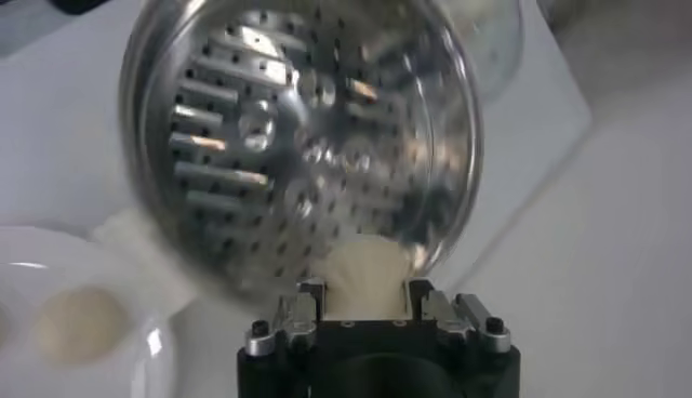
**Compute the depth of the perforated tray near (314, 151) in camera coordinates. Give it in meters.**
I'd say 0.36 m.

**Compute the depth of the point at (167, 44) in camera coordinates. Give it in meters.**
I'd say 0.28 m.

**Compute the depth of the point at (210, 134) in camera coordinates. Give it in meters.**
I'd say 0.31 m.

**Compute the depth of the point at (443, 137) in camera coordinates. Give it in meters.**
I'd say 0.37 m.

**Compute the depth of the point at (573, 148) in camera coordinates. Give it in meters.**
I'd say 0.68 m.

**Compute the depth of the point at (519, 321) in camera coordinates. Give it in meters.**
I'd say 0.57 m.

